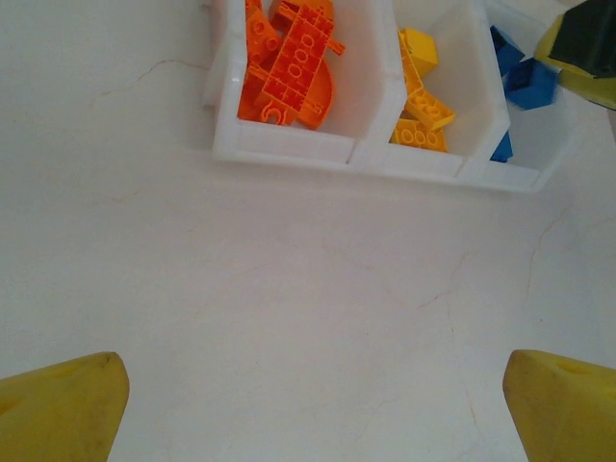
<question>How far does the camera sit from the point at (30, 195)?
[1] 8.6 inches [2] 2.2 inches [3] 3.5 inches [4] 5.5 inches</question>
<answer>1</answer>
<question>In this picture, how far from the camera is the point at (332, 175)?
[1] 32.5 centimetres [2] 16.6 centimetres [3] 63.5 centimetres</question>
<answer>1</answer>
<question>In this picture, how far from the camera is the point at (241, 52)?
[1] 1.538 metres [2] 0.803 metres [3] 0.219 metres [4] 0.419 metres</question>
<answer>3</answer>
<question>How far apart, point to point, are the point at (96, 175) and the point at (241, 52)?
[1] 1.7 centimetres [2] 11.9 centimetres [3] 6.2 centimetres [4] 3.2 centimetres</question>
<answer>2</answer>
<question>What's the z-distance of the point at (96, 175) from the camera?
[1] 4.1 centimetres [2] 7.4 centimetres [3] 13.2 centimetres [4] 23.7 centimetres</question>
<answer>4</answer>
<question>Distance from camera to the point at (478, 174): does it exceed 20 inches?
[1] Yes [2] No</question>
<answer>2</answer>
